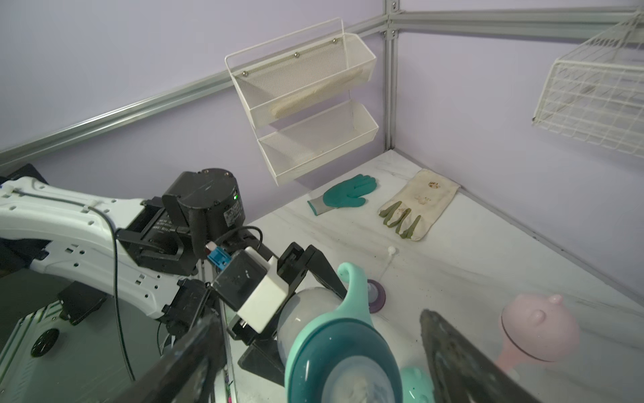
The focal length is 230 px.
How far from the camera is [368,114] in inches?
25.86

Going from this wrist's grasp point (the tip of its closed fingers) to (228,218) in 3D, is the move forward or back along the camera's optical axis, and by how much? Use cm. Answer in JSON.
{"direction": "forward", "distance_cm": 12.7}

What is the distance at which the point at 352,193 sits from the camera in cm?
72.5

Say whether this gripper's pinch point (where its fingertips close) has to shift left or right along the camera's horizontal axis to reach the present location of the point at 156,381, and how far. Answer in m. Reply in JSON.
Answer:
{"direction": "left", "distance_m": 0.046}

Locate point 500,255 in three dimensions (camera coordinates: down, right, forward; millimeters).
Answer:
(123, 412, 509)

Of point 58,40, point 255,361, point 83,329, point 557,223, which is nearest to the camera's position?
point 255,361

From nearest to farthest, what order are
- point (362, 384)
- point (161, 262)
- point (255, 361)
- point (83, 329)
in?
point (362, 384) < point (255, 361) < point (161, 262) < point (83, 329)

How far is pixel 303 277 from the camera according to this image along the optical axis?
9.21 inches

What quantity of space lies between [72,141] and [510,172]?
0.992 m

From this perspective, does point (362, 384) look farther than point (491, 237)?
No

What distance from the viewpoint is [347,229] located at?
650 mm

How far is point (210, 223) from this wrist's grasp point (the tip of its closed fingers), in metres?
0.160

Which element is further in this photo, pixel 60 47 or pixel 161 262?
pixel 60 47

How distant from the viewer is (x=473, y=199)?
0.629 metres

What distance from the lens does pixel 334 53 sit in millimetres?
616

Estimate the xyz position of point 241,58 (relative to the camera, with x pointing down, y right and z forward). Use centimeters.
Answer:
(-31.2, -18.6, 54.5)

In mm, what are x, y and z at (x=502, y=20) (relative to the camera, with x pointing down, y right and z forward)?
(-306, 344, 420)

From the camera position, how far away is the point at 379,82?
0.765 m

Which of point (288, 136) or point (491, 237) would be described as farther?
point (288, 136)

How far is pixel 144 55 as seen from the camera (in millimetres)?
477

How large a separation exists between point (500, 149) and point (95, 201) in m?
0.765

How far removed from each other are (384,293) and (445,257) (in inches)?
6.88

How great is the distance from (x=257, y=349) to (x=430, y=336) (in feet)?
0.567

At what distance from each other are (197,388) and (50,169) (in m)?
0.704

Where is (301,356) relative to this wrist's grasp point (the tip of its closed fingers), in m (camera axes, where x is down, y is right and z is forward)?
(0.027, -0.009, 0.022)

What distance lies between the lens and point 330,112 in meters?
0.702

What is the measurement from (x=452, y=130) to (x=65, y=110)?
36.32 inches
